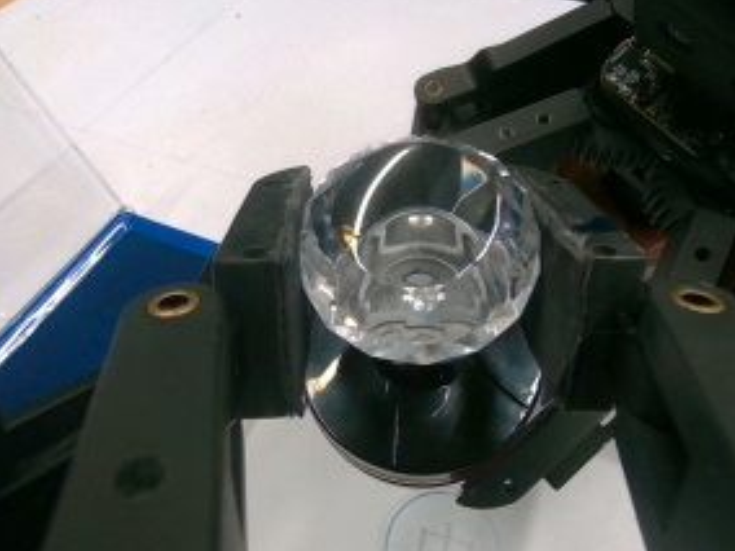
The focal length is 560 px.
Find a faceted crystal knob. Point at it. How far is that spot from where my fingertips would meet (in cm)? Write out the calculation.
Where the fingertips would meet: pixel (403, 227), depth ≈ 10.8 cm
Faceted crystal knob: pixel (417, 221), depth ≈ 8.4 cm
Forward = object depth - fingertip depth = 8.4 - 10.8 = -2.4 cm
Right of the fingertips ≈ 0.1 cm
Down from the fingertips ≈ 0.0 cm
Total distance = √(forward² + right² + down²) = √((-2.4)² + 0.1² + 0.0²) = 2.4 cm
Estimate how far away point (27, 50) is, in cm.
37.9
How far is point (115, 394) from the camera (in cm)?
6.1
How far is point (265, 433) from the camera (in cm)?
21.2
